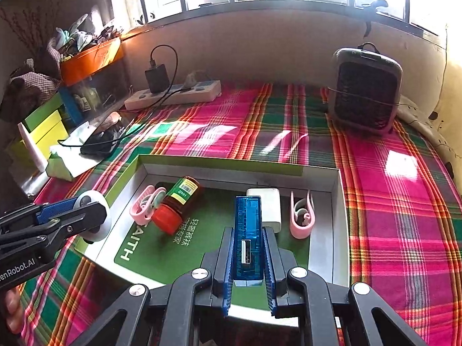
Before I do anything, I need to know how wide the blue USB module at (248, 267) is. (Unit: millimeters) Around 16 mm.
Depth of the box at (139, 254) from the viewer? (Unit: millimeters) Around 177 mm.
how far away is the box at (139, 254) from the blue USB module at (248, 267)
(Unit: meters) Around 0.135 m.
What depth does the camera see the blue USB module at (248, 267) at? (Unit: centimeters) Around 10.1 cm.
